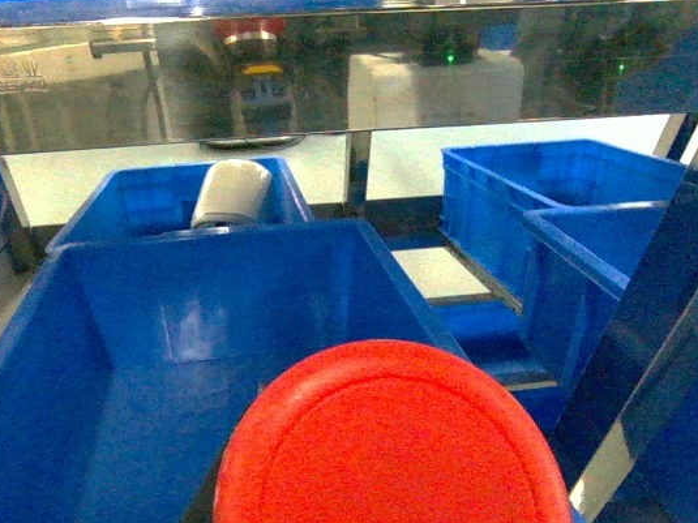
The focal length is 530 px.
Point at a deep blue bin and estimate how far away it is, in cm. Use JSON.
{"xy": [84, 434], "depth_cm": 55.0}
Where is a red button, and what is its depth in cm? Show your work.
Position in the image: (389, 480)
Edge pixels: (219, 474), (559, 474)
Size in the image = 559 - 219 = 340 px
Real size: about 4.1 cm
Distance = focal length * real size / size in the image = 530 * 4.1 / 340 = 6.4 cm
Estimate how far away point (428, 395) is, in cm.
6.3
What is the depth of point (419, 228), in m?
1.129
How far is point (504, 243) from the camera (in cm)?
83.9
